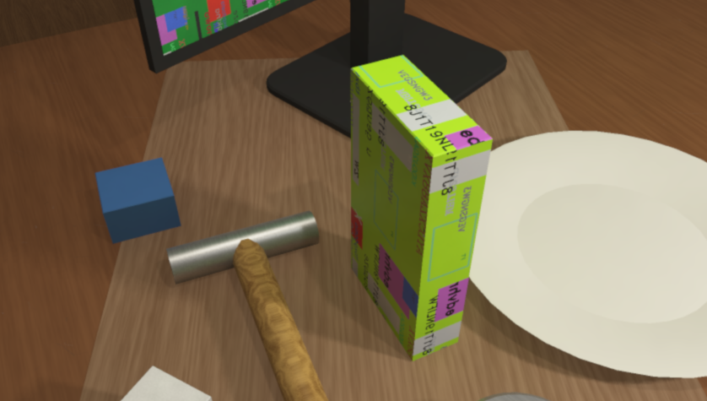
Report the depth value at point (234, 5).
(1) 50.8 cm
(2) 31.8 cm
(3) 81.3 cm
1
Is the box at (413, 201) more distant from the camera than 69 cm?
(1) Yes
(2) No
2
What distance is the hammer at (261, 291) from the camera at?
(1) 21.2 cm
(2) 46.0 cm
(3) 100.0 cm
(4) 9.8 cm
2
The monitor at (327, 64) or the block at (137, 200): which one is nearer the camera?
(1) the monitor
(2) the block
2
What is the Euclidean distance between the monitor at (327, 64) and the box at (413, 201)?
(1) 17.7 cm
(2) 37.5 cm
2
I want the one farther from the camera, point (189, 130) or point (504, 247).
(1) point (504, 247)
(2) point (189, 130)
2
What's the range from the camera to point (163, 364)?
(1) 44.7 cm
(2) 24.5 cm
1
